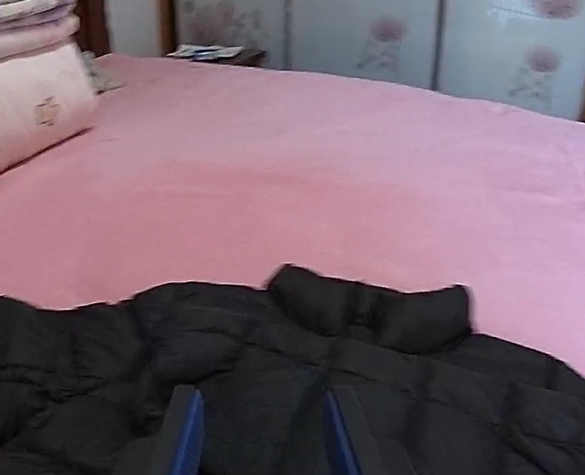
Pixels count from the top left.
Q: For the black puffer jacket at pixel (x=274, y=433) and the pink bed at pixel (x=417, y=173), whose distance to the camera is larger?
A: the pink bed
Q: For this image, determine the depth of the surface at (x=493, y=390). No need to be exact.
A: 15 in
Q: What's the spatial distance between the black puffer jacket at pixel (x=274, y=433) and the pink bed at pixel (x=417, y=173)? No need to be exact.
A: 24 in
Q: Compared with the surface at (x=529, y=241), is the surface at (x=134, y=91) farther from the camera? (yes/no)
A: yes
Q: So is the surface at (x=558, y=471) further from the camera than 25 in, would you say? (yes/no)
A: no
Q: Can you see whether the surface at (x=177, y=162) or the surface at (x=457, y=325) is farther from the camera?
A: the surface at (x=177, y=162)
